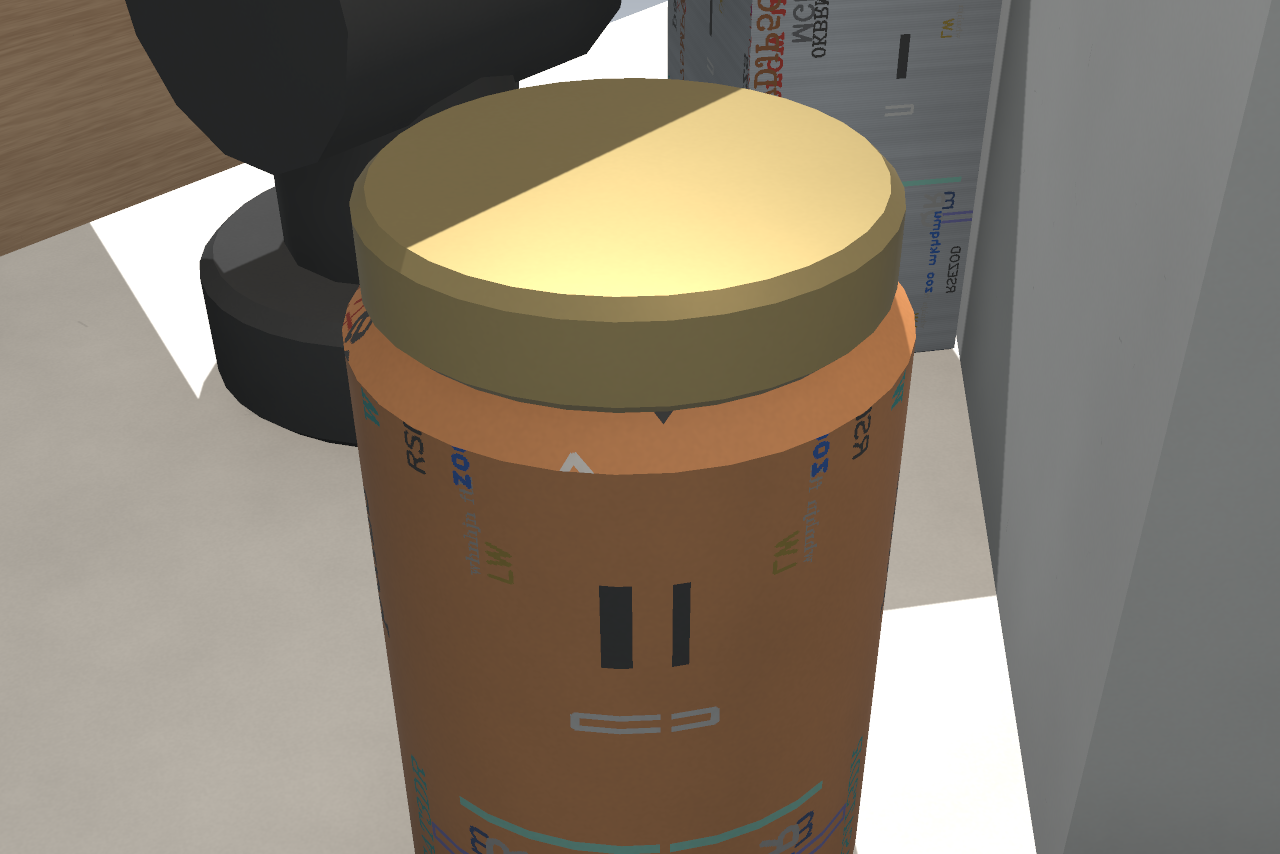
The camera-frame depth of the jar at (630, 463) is 16.1cm.
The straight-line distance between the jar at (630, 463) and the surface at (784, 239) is 3.2cm.
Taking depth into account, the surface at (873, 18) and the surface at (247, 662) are 19.9cm apart.
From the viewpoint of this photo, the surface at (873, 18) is 32.9cm away.
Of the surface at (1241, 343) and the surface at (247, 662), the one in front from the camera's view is the surface at (1241, 343).
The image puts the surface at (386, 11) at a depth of 28.6cm.
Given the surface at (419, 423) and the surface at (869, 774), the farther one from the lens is the surface at (869, 774).
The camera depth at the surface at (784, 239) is 16.5cm.
